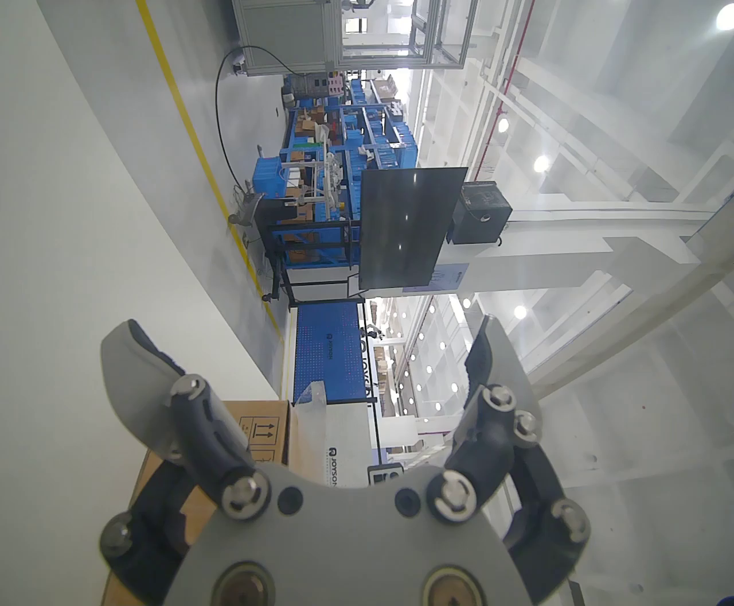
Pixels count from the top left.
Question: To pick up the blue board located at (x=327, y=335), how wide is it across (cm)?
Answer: 85.9 centimeters

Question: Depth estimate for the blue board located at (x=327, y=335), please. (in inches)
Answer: 148.2 inches

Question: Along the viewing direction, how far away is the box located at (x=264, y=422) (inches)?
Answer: 12.2 inches

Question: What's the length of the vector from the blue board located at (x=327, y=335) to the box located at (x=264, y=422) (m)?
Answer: 3.467 meters

